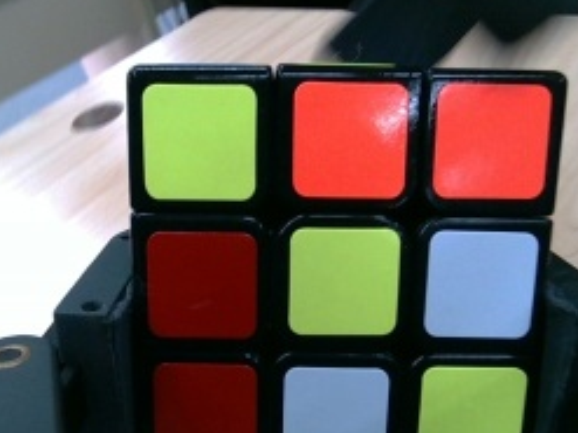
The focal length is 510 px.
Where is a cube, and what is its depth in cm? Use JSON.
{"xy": [342, 263], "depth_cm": 7.7}
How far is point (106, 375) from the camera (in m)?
0.073
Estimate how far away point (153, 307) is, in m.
0.080
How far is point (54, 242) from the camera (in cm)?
32.3
